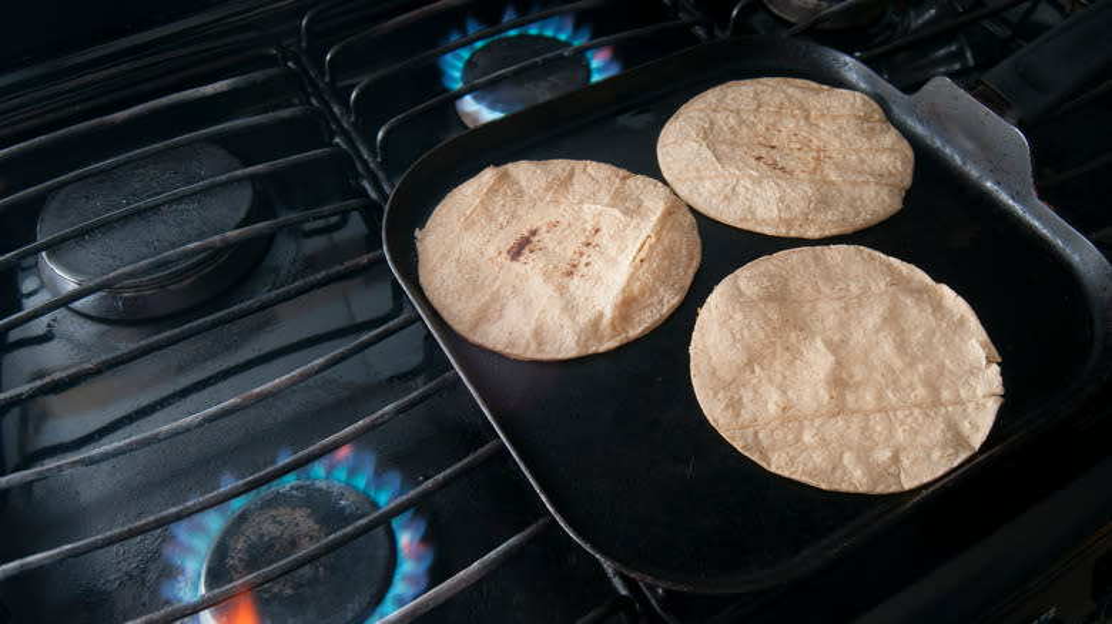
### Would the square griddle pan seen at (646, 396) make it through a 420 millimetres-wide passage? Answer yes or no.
Yes

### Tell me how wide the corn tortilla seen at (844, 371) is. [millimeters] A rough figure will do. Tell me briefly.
Just about 133 millimetres.

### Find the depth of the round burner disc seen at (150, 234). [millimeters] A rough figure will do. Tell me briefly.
Close to 394 millimetres.

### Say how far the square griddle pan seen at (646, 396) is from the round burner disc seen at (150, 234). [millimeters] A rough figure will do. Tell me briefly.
Roughly 237 millimetres in a straight line.

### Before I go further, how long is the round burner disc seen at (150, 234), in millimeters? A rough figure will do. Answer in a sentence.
I'd guess 103 millimetres.

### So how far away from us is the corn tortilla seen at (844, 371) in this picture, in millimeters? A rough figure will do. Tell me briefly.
About 364 millimetres.

